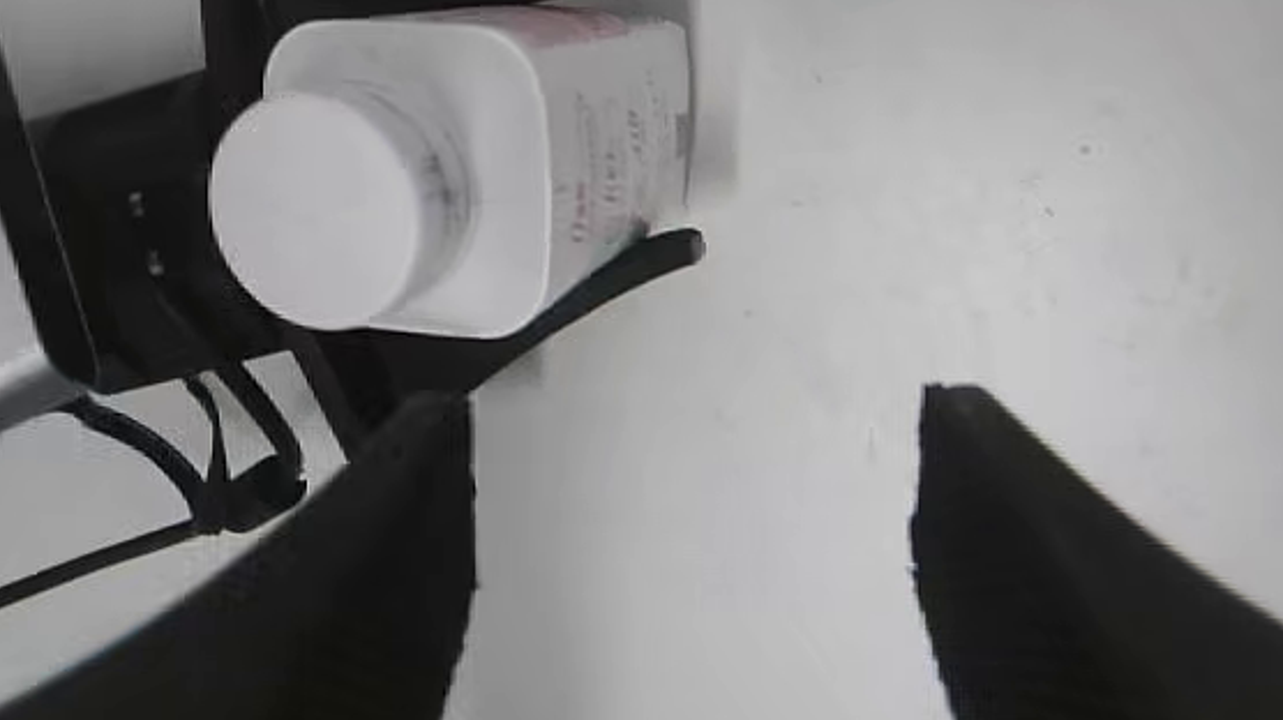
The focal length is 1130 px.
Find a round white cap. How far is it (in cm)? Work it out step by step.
Position in the image: (335, 211)
Endpoints: (256, 107), (401, 301)
Size in pixels = √((401 - 256)² + (301 - 107)²) = 242 px
Actual size ≈ 3.7 cm
Depth = focal length · actual size / size in pixels = 1130 · 3.7 / 242 = 17.3 cm
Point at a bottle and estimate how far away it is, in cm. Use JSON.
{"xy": [432, 174], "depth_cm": 17.3}
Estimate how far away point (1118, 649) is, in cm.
7.3
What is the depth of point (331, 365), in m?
0.240
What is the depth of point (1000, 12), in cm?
26.5
